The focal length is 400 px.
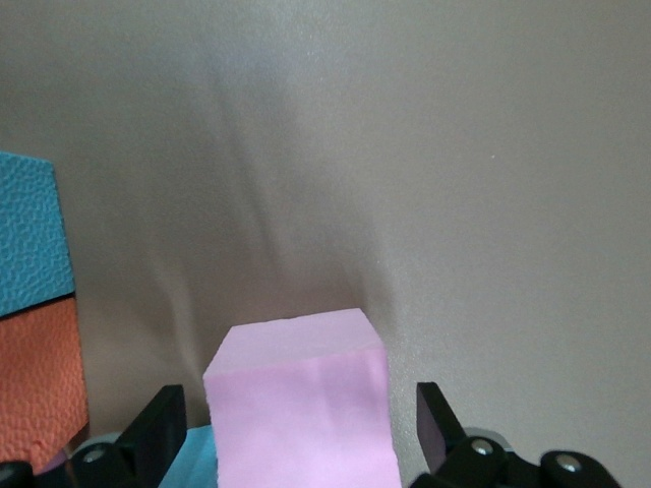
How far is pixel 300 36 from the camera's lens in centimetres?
18.4

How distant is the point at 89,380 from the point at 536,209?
0.765 feet

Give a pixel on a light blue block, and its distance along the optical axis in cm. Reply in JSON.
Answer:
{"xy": [31, 234], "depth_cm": 15.6}

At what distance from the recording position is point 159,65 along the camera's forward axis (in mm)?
179

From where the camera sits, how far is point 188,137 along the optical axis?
7.14 inches

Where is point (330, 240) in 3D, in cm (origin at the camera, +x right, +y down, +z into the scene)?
(0.1, -0.2, 19.0)

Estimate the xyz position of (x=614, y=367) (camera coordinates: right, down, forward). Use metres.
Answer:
(0.153, 0.065, 0.207)

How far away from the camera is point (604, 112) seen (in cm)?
19.9

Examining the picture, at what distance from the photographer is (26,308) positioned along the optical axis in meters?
0.149

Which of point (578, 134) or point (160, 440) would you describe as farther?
point (578, 134)

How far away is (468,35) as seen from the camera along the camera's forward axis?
19.1 centimetres

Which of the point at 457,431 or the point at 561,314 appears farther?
the point at 561,314

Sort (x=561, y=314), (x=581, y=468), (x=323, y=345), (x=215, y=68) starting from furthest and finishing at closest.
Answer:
(x=561, y=314), (x=215, y=68), (x=323, y=345), (x=581, y=468)

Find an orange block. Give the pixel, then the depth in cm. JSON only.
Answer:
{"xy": [35, 386], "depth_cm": 14.9}

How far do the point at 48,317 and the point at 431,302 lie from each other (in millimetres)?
171

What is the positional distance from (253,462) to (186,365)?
0.069 metres

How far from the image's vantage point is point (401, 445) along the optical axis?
0.199 meters

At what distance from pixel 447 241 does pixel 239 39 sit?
13.8 centimetres

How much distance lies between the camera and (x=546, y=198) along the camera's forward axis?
199 mm
